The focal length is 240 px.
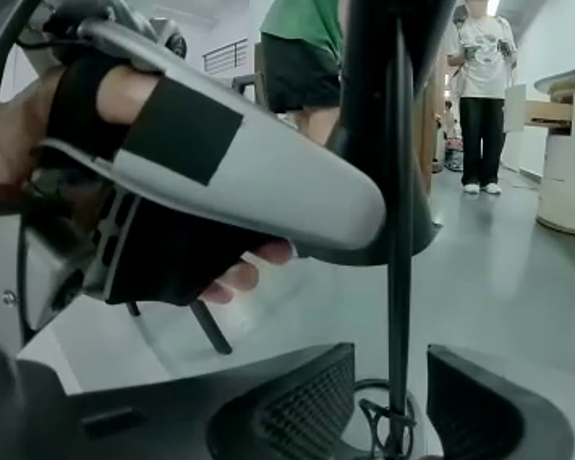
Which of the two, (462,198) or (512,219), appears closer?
(512,219)

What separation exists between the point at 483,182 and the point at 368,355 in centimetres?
179.1

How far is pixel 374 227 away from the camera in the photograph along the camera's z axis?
8.9 centimetres

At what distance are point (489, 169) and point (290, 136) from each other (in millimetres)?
2020

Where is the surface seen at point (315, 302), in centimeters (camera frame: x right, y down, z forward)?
(6.5, 18.7, 63.5)

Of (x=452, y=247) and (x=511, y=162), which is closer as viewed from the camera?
(x=452, y=247)

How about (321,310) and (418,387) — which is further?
(321,310)

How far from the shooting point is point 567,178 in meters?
0.593

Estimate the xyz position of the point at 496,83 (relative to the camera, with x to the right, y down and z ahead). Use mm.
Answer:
(1310, -1048, 1098)

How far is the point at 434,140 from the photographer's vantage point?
4.797 feet

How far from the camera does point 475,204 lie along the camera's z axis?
3.989ft

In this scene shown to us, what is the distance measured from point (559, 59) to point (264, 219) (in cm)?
285.5

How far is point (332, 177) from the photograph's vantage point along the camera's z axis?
0.067 m

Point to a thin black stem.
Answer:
(396, 222)

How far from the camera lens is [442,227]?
954 mm

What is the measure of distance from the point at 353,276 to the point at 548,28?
3111mm

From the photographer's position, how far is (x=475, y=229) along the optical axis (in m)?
0.884

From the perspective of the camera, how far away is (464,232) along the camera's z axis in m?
0.866
